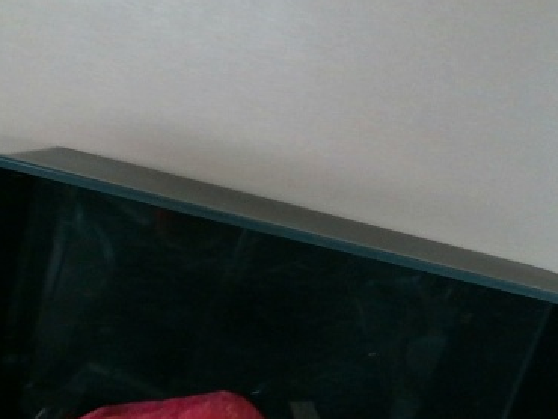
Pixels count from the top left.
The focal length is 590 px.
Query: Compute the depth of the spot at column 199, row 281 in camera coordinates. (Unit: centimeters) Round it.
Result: It's about 33 centimeters away.
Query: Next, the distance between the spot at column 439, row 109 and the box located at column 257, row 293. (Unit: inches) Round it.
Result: It's about 6 inches.
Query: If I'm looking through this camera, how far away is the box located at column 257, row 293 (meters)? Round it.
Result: It's 0.33 meters away.
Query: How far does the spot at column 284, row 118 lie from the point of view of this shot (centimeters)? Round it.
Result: I'd estimate 31 centimeters.
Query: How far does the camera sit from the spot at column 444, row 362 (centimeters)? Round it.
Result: Depth: 36 centimeters.
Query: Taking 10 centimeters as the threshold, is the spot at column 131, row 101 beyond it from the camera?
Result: Yes.
